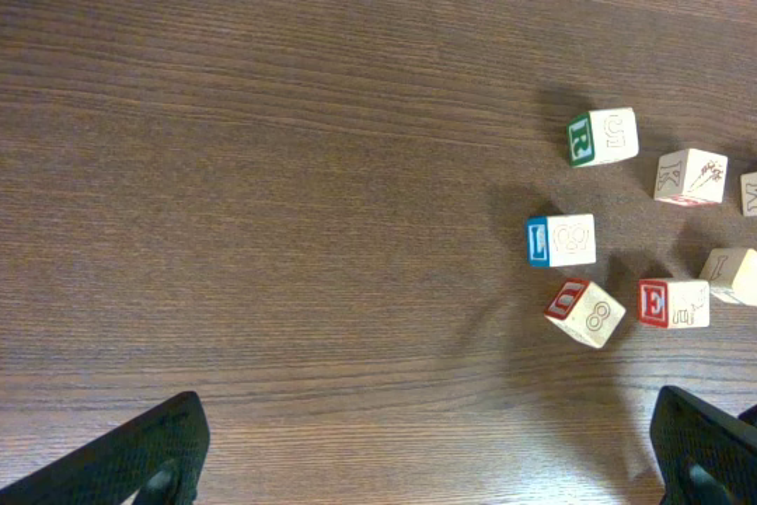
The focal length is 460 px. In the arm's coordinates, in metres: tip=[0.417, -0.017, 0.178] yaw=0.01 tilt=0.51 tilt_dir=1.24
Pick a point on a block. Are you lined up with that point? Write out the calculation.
Block: pixel (586, 310)
Where the gripper would land: (373, 315)
Offset right in the picture ≈ 0.125 m
Offset up in the picture ≈ 0.005 m
Picture right, in the arm's axes = (cos(yaw), sin(yaw)) = (cos(0.01), sin(0.01)) = (1.000, 0.010)
Picture up, in the arm's axes = (-sin(yaw), cos(yaw)) = (-0.010, 1.000)
Move = offset right × picture right + offset up × picture up = 0.125 × (1.000, 0.010) + 0.005 × (-0.010, 1.000) = (0.125, 0.006) m
Goal = tip + move = (0.417, -0.017) + (0.125, 0.006) = (0.542, -0.011) m
Length of the move = √(0.125² + 0.006²) = 0.125 m
Lined up (within 0.02 m)? 0.125 ≥ 0.02, so no
